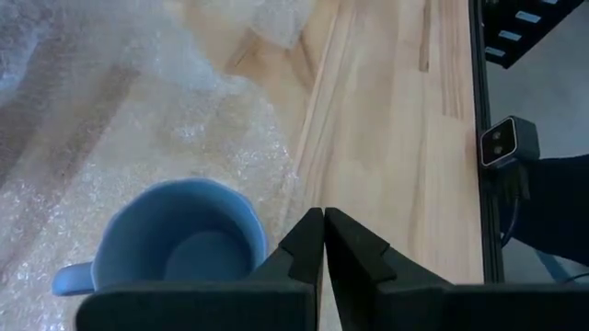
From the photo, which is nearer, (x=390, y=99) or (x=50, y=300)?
(x=50, y=300)

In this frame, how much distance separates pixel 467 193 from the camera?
316 mm

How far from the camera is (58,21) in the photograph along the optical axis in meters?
0.328

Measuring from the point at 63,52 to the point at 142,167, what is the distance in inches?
6.54

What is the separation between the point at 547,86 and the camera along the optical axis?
4.572 ft

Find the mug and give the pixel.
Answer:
(179, 244)

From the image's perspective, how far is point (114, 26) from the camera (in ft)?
1.116

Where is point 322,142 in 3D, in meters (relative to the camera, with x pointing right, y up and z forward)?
(0.027, 0.027, 0.315)

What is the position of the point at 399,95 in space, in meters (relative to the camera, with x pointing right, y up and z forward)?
(0.125, 0.089, 0.361)

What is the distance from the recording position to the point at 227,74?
0.335 m

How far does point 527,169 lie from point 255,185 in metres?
0.266

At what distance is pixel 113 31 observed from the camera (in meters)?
0.337

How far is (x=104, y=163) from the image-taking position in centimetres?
27.2

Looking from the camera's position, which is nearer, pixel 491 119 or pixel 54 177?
pixel 54 177

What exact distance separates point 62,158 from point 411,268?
1.035ft

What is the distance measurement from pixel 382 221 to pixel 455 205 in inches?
3.33

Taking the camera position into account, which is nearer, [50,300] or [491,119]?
[50,300]

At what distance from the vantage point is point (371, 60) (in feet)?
1.242
